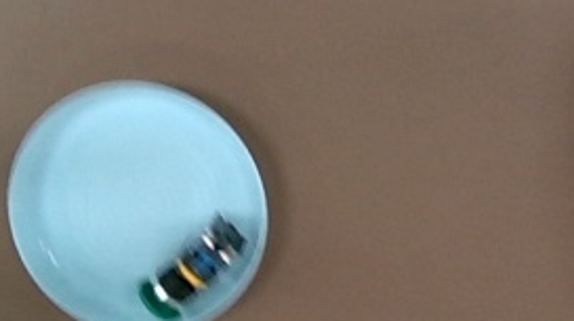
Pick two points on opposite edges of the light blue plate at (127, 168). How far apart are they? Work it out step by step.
Actual size: about 18.7 cm
Edge pixels: (9, 209), (265, 209)
Size in the image = 265 - 9 = 256 px
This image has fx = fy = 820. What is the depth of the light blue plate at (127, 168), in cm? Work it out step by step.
Depth = focal length * actual size / size in the image = 820 * 18.7 / 256 = 59.9 cm
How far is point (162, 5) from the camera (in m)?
0.58
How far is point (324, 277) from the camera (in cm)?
60.5
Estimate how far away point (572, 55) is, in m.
0.58
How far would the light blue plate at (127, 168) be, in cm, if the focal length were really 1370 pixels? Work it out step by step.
Depth = focal length * actual size / size in the image = 1370 * 18.7 / 256 = 100.1 cm
